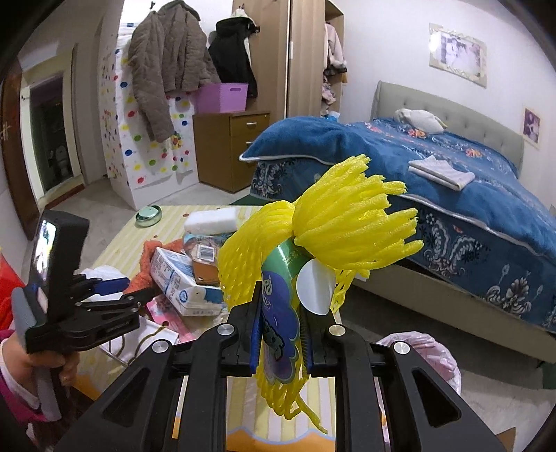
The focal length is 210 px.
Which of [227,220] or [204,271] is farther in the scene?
[227,220]

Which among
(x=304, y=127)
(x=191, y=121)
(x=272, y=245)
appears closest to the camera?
(x=272, y=245)

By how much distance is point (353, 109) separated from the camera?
211.6 cm

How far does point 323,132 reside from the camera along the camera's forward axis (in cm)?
50.0

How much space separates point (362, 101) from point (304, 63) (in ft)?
3.467

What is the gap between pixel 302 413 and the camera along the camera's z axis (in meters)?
0.164

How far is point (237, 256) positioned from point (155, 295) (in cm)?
18.8

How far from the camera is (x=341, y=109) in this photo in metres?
2.193

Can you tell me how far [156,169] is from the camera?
4.372 ft

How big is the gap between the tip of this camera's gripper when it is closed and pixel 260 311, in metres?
0.044

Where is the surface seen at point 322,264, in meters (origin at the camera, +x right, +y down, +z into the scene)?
(0.016, 0.011, 0.083)

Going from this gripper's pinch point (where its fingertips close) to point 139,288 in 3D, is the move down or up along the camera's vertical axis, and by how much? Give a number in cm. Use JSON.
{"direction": "down", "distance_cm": 2.8}

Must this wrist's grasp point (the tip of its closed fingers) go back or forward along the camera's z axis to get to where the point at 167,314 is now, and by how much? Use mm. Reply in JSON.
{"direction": "forward", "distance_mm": 113}

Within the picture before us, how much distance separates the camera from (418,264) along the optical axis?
0.496 m

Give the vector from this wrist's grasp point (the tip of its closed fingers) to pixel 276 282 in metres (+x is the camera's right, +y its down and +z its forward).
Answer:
(-0.003, -0.019, -0.046)

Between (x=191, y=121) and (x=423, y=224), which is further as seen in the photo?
(x=191, y=121)

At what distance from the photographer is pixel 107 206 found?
4.633 ft

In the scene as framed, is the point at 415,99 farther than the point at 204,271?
Yes

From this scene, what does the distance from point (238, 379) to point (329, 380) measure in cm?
10.3

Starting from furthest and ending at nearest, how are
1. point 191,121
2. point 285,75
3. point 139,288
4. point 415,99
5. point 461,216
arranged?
1. point 415,99
2. point 191,121
3. point 285,75
4. point 461,216
5. point 139,288

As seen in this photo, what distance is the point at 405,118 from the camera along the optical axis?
4.992ft

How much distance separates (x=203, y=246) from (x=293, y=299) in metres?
0.247

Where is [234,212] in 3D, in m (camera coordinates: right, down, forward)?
(-0.092, -0.048, 0.413)

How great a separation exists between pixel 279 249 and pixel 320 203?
0.083ft

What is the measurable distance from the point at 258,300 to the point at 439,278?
62.8 centimetres

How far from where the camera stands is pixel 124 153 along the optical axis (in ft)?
3.545

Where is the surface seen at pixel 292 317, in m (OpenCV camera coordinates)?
(0.005, 0.032, 0.080)
